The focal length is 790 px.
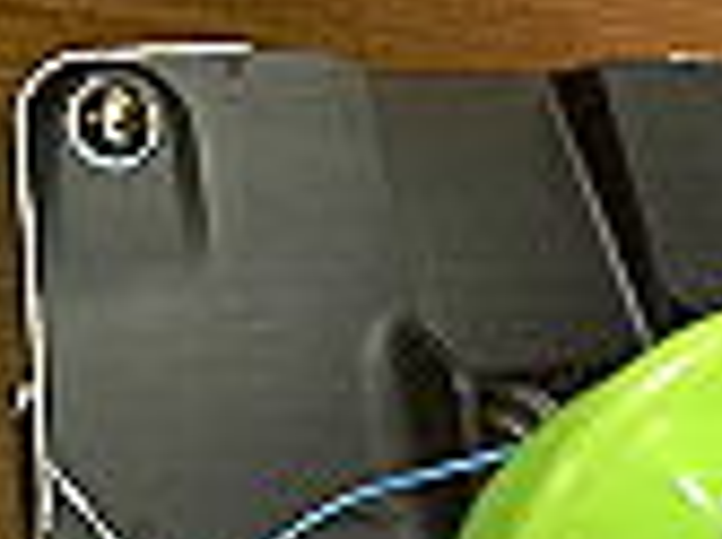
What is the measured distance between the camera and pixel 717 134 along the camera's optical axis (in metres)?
0.65

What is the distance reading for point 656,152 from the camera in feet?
2.05

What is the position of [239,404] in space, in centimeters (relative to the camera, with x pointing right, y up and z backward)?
(-6.9, -7.6, -43.6)

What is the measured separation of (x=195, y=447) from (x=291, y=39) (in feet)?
1.75

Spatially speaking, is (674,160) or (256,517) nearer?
(256,517)

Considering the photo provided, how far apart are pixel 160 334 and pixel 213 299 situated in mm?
37

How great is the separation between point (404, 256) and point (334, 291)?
54 mm

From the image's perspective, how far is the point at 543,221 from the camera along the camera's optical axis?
0.61m

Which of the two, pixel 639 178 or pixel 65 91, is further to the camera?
pixel 639 178

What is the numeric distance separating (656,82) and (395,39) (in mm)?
319

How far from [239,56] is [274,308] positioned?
0.17 metres

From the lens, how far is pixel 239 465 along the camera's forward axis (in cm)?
42.4

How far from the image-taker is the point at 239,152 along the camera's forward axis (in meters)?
0.49

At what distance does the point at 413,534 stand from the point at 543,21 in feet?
2.27

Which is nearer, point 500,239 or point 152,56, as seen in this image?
point 152,56

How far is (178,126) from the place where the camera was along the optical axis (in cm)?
48.1

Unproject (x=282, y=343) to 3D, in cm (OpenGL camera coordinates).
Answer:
(-4.6, -4.3, -45.7)

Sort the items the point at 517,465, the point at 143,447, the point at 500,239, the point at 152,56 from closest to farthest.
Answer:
the point at 517,465 → the point at 143,447 → the point at 152,56 → the point at 500,239

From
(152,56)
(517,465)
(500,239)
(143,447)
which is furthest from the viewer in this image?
(500,239)

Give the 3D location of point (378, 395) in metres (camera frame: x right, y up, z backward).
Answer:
(0.009, -0.074, -0.462)

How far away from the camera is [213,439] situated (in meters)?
0.42

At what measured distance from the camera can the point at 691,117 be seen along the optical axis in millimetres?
647

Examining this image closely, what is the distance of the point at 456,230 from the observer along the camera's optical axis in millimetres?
576
